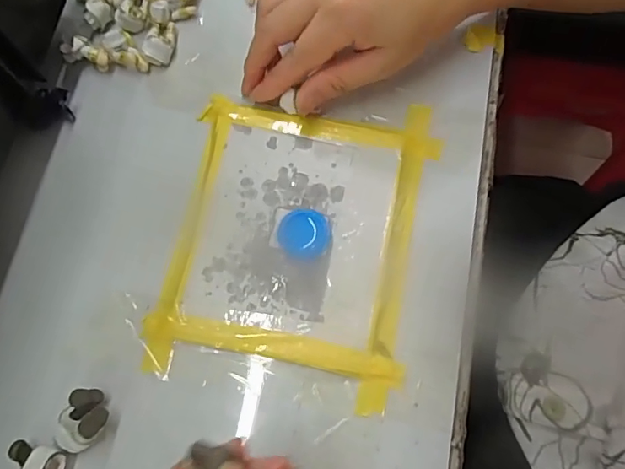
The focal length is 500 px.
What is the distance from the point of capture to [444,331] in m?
0.27

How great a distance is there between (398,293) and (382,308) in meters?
0.01

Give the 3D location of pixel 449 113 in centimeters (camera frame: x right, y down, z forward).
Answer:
(8.6, -7.6, 31.6)

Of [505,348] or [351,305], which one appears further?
[505,348]

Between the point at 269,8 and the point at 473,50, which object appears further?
the point at 473,50

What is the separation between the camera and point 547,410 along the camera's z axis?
30.0 cm

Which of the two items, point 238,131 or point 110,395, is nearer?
point 110,395

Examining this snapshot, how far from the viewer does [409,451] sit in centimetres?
25.9

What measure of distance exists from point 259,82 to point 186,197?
0.278ft

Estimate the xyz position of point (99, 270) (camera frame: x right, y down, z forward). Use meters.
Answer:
(-0.127, 0.021, 0.296)

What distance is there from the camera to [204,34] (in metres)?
0.34

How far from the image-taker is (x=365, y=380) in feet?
0.88

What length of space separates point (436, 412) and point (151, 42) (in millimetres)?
279

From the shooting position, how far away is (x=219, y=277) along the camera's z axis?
287 mm

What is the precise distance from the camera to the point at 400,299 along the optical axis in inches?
10.98

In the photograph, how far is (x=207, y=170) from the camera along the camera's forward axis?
1.013 ft

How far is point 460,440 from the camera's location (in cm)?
26.6

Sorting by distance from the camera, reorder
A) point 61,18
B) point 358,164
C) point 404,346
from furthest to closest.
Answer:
1. point 61,18
2. point 358,164
3. point 404,346

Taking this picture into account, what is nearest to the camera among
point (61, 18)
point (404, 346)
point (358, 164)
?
point (404, 346)

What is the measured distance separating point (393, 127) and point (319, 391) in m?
0.16

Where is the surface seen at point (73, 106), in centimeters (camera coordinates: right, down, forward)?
(-15.7, -8.4, 32.8)

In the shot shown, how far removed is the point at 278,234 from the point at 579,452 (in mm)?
214

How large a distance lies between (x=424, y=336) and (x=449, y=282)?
3.4 cm
